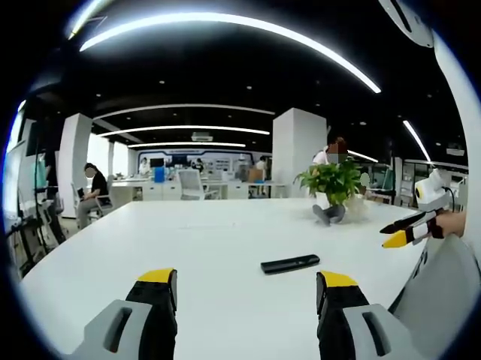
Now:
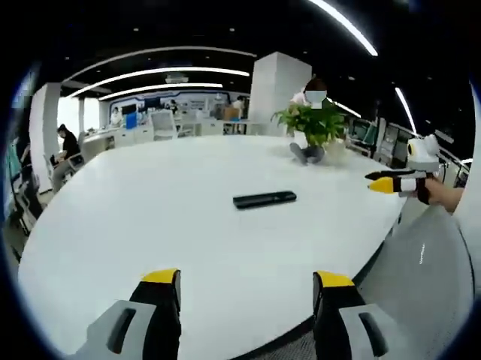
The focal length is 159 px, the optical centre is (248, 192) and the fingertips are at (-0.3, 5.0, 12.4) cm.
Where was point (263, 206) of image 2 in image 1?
[288, 271]
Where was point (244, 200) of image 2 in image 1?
[271, 265]
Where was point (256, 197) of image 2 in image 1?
[282, 262]
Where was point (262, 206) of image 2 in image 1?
[288, 271]
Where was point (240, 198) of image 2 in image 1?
[267, 263]
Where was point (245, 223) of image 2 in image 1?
[270, 288]
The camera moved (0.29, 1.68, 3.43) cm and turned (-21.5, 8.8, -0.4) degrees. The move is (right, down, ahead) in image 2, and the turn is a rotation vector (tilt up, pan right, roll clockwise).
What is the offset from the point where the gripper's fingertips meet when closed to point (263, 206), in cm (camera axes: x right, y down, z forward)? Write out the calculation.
Match in image 1: (288, 271)
Lens distortion: too large to triangulate
Depth by eye: about 34.5 cm
Right of the camera = (x - centre x) * depth / focal length = (263 - 248) * 34.5 / 159 = 3.3 cm
Down from the camera = (y - centre y) * depth / focal length = (206 - 192) * 34.5 / 159 = 3.0 cm
From the fingertips = (right, down, depth) - fingertips = (3.3, 3.0, 34.5) - (-0.3, 5.0, 12.4) = (3.6, -2.0, 22.1) cm
Would closing now pinch that exact spot? no
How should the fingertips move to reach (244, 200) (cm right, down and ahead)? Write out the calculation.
Match in image 1: (271, 265)
Lens distortion: small
Corrected for the turn = (271, 265) rotated by (21.5, -8.8, 0.4) degrees = (245, 200)
Disparity in x = 245 - 244 = 1 px, too small to triangulate
Depth by eye: about 33.9 cm
Right of the camera = (x - centre x) * depth / focal length = (244 - 248) * 33.9 / 159 = -0.9 cm
Down from the camera = (y - centre y) * depth / focal length = (200 - 192) * 33.9 / 159 = 1.7 cm
From the fingertips = (right, down, depth) - fingertips = (-0.9, 1.7, 33.9) - (-0.3, 5.0, 12.4) = (-0.6, -3.3, 21.5) cm
Would closing now pinch that exact spot? no
